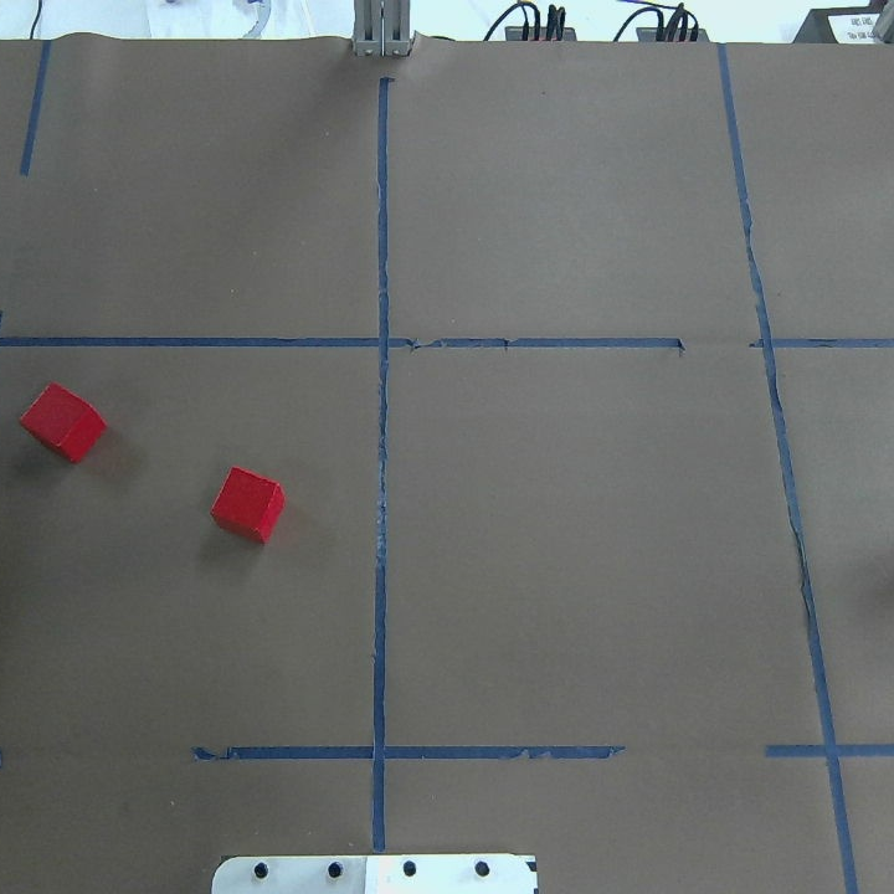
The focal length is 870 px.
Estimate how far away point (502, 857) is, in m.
0.72
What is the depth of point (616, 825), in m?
0.74
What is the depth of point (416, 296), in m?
0.92
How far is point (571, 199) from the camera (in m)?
0.97
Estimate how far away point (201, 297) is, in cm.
92.0
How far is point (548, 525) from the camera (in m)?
0.83
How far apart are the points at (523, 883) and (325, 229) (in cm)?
66.3
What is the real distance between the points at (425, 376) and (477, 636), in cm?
26.5
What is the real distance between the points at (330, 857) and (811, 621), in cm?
47.7
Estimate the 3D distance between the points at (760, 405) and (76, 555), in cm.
68.6
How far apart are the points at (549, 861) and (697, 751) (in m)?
0.16
